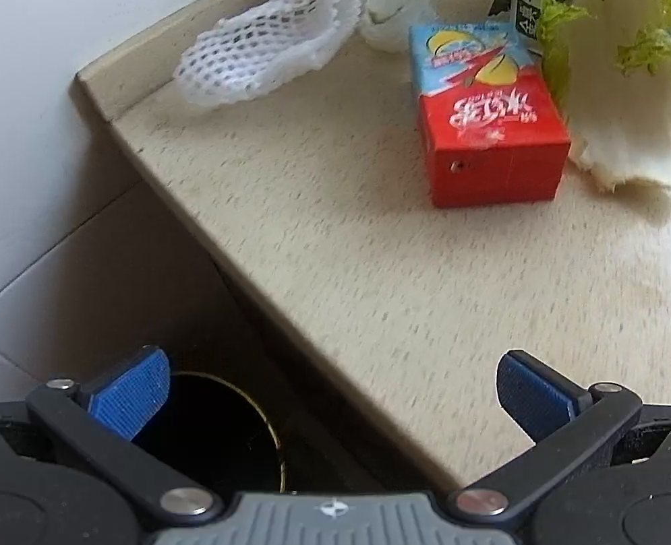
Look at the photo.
Estimate how far pixel (351,281) lies from pixel (585,98) in the physical scene.
(A) 31.4cm (B) 14.6cm
Answer: (B) 14.6cm
Could you estimate how far pixel (351,281) is from the camera?
(A) 10.3cm (B) 20.7cm
Answer: (B) 20.7cm
distance pixel (491,395) and pixel (373,83)
(A) 11.0cm (B) 18.8cm (C) 6.4cm (D) 32.3cm
Answer: (B) 18.8cm
Estimate the camera's range to pixel (464,162).
(A) 39.3cm (B) 19.7cm
Answer: (B) 19.7cm
Which object, pixel (585,98) or pixel (491,395), has more distance to the camera?
(A) pixel (491,395) (B) pixel (585,98)
Answer: (B) pixel (585,98)
What's the spatial distance between pixel (272,297) and pixel (464,162)?
(A) 2.0cm (B) 21.2cm (C) 9.7cm (D) 4.4cm
Answer: (C) 9.7cm
